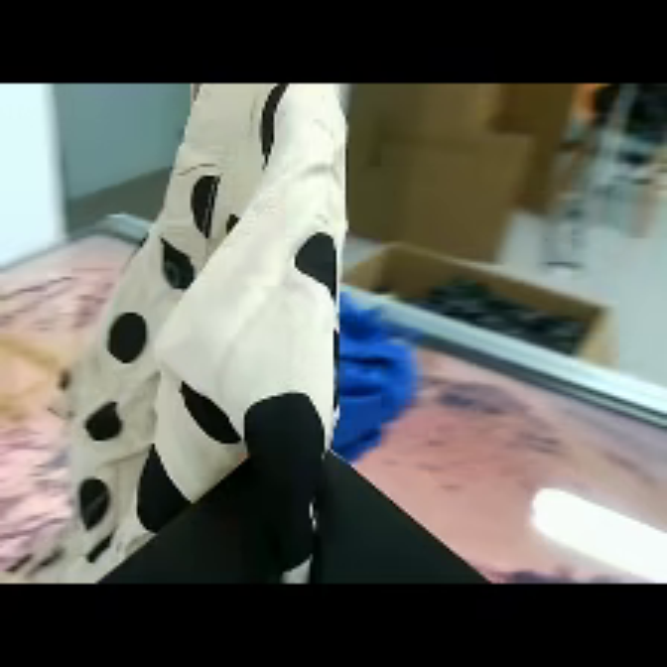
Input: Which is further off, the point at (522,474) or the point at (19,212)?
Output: The point at (19,212)
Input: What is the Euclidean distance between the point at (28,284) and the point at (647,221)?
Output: 386.6 cm
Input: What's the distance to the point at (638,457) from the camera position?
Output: 83.0 cm
